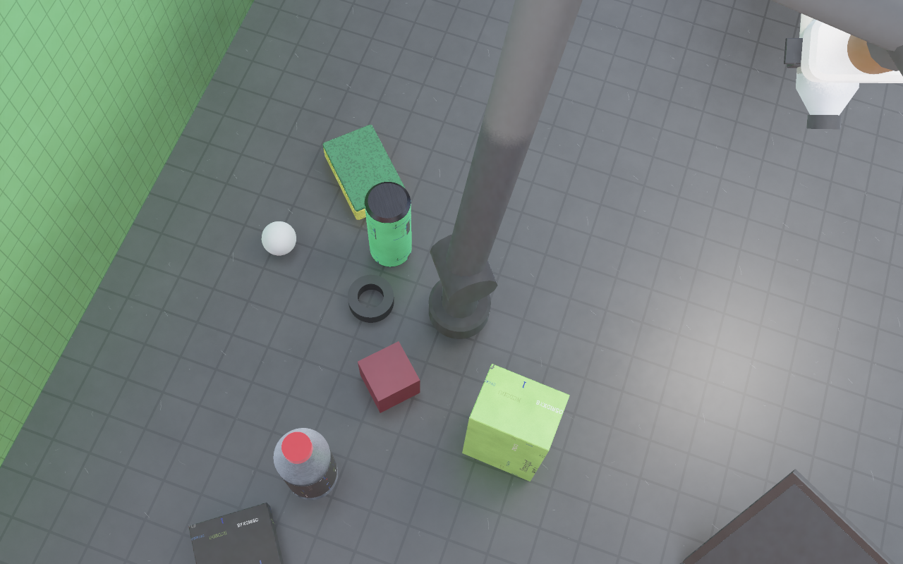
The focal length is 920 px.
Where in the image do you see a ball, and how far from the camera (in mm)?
(279,238), 1132 mm

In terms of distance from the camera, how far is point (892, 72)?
2.301 ft

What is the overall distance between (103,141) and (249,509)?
2.327ft

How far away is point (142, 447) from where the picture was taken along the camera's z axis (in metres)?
1.070

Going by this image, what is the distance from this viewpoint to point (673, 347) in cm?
113.8

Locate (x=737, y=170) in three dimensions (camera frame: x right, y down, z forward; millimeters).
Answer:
(383, -150, 1236)

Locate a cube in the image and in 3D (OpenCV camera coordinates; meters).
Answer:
(389, 376), at (-0.071, 0.109, 1.057)

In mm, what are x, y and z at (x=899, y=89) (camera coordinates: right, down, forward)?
(629, -270, 1294)

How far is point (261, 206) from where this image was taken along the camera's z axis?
1194 mm

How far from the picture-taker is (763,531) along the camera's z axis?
3.133 feet

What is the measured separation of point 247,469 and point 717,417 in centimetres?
55.8

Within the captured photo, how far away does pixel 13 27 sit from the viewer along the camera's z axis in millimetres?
1144

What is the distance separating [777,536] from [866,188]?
0.528 metres

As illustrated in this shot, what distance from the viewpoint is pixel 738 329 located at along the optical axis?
45.24 inches

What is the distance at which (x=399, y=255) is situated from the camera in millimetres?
1137

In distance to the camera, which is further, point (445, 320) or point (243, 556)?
point (445, 320)

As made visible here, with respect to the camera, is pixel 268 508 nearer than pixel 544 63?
No

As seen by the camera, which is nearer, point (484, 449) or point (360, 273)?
point (484, 449)

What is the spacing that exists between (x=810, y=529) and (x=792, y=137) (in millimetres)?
568
